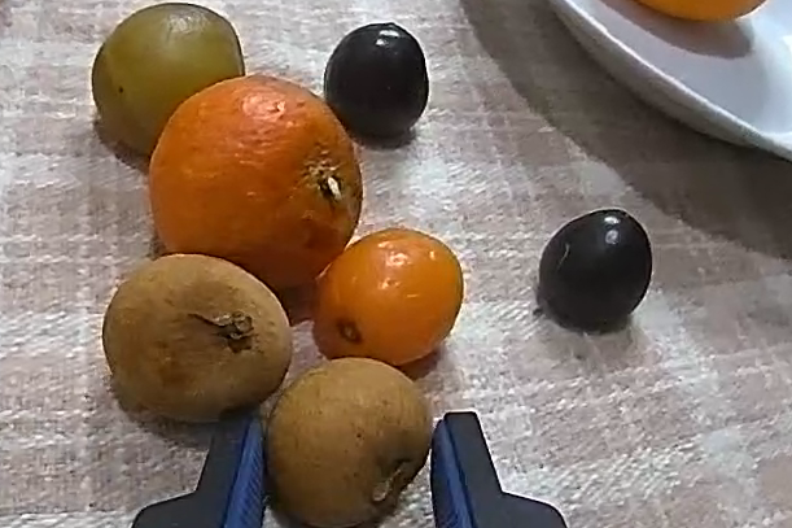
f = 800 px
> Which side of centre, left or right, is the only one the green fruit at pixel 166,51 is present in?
Left
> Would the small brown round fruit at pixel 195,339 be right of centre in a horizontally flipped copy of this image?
Yes
